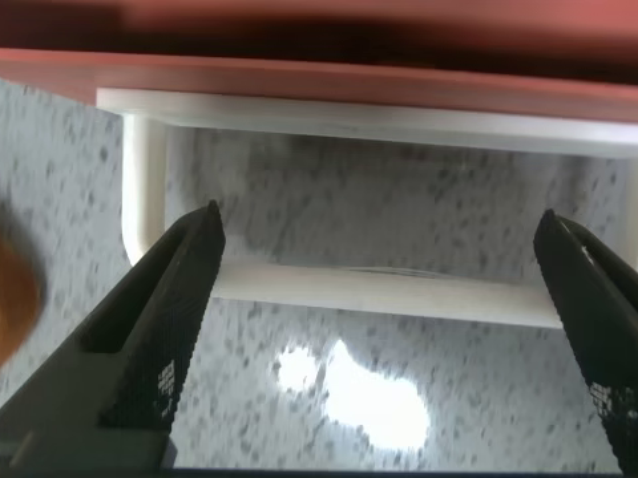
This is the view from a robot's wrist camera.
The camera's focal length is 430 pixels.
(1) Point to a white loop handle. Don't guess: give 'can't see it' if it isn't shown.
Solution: (376, 284)
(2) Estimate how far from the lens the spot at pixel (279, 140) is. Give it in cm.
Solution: about 16.0 cm
